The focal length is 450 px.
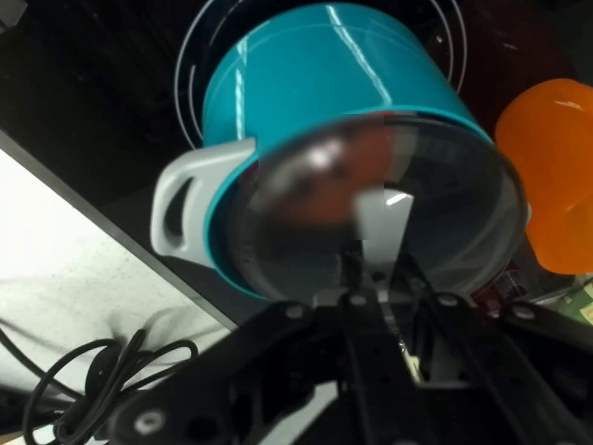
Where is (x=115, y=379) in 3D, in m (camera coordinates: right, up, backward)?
(-0.126, -0.110, -0.314)

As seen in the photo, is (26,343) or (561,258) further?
(26,343)

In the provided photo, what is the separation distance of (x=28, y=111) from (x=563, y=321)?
0.224m

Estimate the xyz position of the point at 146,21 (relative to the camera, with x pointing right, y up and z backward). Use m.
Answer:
(-0.061, 0.082, -0.183)

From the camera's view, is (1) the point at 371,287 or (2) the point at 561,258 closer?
(1) the point at 371,287

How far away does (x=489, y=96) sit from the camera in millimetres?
239

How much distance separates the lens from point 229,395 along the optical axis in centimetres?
9.2

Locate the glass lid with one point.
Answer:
[450, 197]

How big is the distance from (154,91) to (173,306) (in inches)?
7.81

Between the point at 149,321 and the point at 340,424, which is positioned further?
the point at 149,321

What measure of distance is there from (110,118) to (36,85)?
0.032 metres

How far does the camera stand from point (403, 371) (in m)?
0.091

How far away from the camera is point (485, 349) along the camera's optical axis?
3.85 inches

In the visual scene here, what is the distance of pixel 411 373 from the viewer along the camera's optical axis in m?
0.091

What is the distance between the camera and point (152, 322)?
37.1 cm

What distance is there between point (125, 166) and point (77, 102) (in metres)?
0.042

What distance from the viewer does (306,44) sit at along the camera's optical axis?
6.27 inches

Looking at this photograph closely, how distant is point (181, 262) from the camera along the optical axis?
310 millimetres
